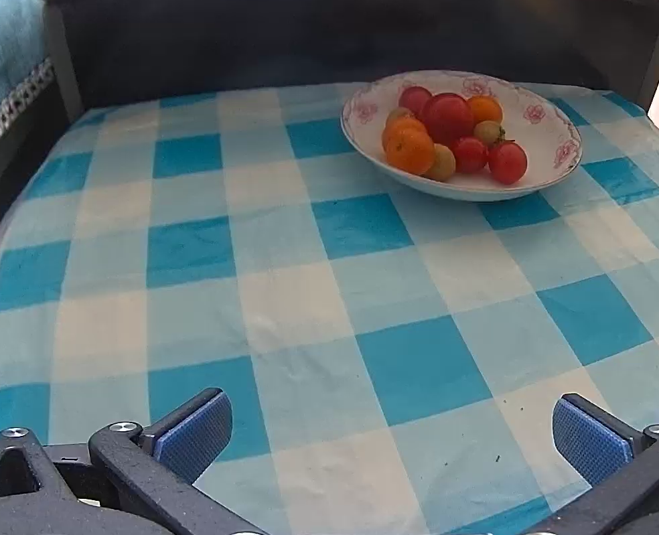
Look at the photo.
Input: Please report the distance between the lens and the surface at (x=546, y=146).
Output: 357 mm
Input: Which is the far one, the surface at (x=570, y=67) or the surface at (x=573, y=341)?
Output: the surface at (x=570, y=67)
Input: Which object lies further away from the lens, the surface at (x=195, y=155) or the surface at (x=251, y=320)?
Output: the surface at (x=195, y=155)
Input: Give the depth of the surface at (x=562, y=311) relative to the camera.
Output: 264 mm
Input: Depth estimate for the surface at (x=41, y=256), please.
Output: 294 mm
